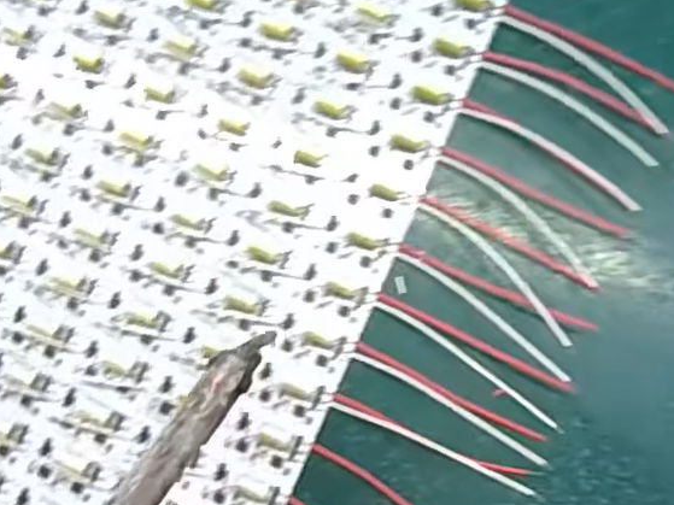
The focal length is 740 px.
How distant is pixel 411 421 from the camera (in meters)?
0.308

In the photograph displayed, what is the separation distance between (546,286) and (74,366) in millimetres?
197

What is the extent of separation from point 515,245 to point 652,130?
2.79 inches

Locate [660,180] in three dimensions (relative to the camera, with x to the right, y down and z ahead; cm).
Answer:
(12.6, -2.9, 33.1)

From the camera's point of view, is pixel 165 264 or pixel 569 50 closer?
pixel 165 264

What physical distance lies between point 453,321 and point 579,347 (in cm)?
5.1

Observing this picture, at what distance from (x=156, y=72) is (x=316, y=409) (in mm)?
158

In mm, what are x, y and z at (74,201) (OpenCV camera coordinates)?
(-113, -22, 301)

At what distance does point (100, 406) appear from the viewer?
0.290 meters

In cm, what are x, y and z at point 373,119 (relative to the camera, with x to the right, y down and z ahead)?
(1.3, -5.6, 32.0)

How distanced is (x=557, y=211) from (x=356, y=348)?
0.100m

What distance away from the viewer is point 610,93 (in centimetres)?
32.9

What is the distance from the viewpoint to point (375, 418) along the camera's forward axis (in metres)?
0.306

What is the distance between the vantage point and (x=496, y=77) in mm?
333

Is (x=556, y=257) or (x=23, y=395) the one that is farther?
(x=556, y=257)

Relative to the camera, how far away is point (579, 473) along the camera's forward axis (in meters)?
0.315

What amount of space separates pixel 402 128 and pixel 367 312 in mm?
79

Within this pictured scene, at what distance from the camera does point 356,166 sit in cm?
31.7

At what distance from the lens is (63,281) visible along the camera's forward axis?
29.6 cm

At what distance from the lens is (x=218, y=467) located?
0.297 m
